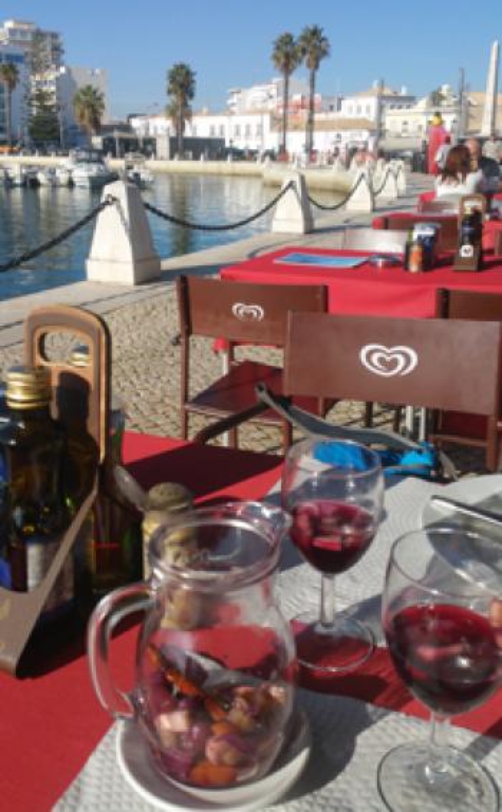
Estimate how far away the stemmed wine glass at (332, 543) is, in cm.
102.6
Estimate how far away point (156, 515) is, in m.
1.046
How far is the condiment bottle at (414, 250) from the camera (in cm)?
388.9
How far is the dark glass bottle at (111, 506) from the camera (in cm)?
108.9
